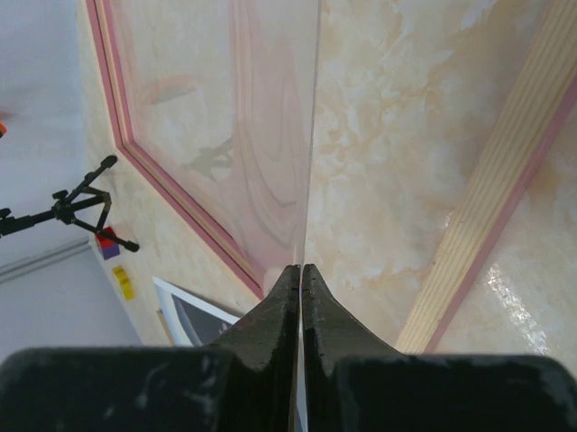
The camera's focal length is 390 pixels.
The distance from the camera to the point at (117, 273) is 86 cm.
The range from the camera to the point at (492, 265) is 17 cm.
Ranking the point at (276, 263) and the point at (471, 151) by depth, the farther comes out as the point at (276, 263).
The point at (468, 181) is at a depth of 16 cm.
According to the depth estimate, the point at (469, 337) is 19 cm from the camera.
